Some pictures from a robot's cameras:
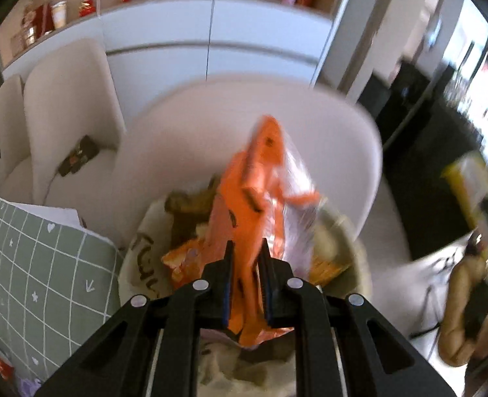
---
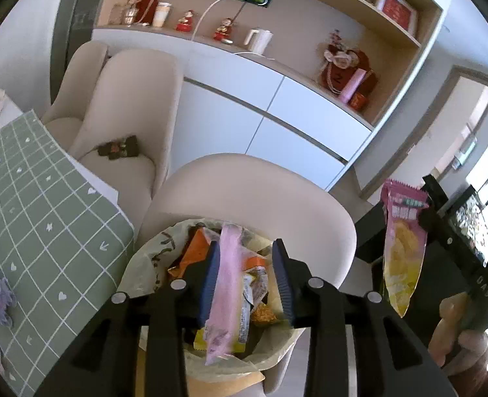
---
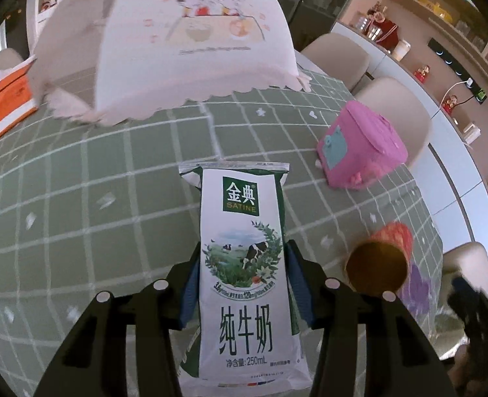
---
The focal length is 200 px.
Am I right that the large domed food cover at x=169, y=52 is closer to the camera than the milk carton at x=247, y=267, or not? nope
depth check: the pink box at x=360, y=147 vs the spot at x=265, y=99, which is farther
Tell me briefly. Looks like the spot at x=265, y=99.
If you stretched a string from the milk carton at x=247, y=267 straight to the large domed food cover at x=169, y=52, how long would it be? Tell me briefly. Approximately 25.8 centimetres.
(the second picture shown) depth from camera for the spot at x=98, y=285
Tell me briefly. Estimated at 18.5 centimetres.
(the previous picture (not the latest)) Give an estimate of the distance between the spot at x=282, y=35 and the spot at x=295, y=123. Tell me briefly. roughly 51.2 centimetres
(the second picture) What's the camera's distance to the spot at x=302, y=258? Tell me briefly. The camera is 32.7 centimetres from the spot at x=302, y=258.
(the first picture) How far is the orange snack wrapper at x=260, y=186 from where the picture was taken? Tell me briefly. About 10.4 centimetres from the camera.
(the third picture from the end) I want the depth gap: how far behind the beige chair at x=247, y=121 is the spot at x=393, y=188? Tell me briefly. The spot at x=393, y=188 is farther by 124.5 centimetres.
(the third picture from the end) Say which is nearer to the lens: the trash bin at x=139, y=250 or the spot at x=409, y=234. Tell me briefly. the trash bin at x=139, y=250
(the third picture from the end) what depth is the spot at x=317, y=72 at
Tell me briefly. Somewhere near 64.0 centimetres.
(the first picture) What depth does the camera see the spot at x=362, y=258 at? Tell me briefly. About 16.3 centimetres from the camera.
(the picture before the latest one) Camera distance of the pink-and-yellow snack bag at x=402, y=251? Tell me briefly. Roughly 12.4 centimetres.
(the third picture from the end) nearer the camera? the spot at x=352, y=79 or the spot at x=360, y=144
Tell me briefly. The spot at x=360, y=144 is the nearer one.
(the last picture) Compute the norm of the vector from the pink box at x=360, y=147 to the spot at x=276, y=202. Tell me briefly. Around 11.6 centimetres, point to point.
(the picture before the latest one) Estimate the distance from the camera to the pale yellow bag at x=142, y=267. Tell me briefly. Roughly 19.5 centimetres.
